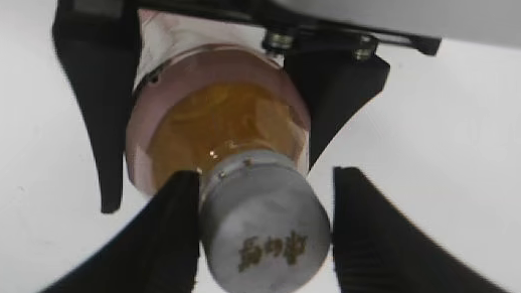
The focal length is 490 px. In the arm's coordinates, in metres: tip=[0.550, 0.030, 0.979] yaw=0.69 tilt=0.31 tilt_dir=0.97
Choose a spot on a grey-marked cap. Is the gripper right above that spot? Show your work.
Grey-marked cap: at (266, 238)
Going straight down, the gripper lands at: (268, 207)
Error right in the picture ~ -0.006 m
Error up in the picture ~ 0.004 m
Picture right, in the arm's axes = (cos(yaw), sin(yaw)) = (cos(0.69), sin(0.69)) = (0.771, 0.637)
Picture up, in the arm's axes = (-sin(yaw), cos(yaw)) = (-0.637, 0.771)
Move = error right * picture right + error up * picture up = -0.006 * (0.771, 0.637) + 0.004 * (-0.637, 0.771) = (-0.007, -0.001) m
Target = tip + move = (0.550, 0.030) + (-0.007, -0.001) = (0.543, 0.029) m
Distance to move = sqrt((-0.007)**2 + (-0.001)**2) = 0.007 m
Lined up (within 0.02 m)? 0.007 < 0.02, so yes
